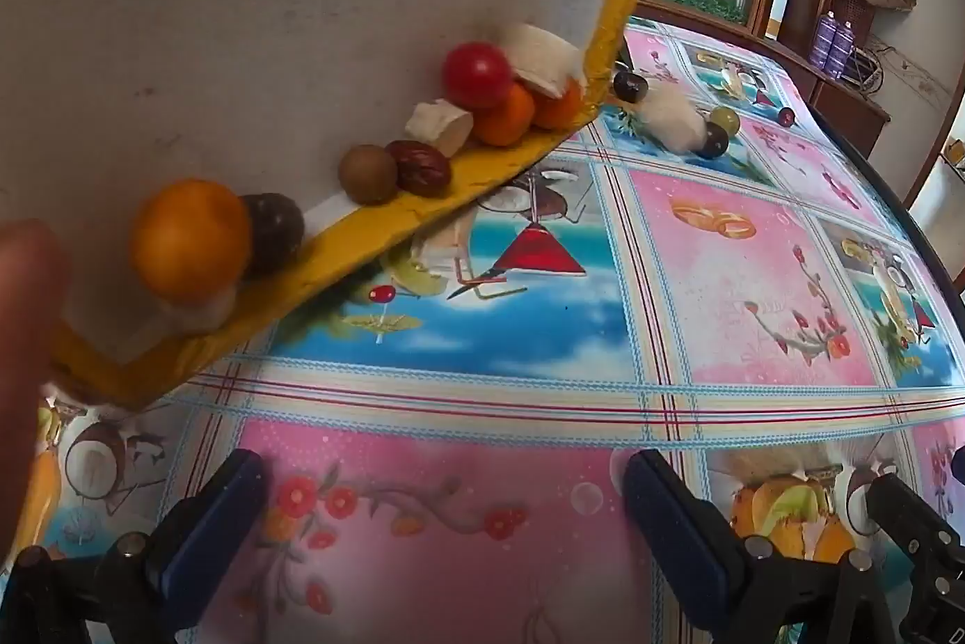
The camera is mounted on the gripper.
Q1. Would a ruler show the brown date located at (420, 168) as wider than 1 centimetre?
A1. Yes.

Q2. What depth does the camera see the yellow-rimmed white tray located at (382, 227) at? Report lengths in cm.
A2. 14.4 centimetres.

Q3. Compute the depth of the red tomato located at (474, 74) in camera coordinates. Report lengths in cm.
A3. 13.8 centimetres.

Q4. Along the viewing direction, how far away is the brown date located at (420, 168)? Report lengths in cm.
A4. 14.7 centimetres.

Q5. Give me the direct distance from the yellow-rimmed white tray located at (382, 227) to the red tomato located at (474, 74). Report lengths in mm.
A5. 68 millimetres.

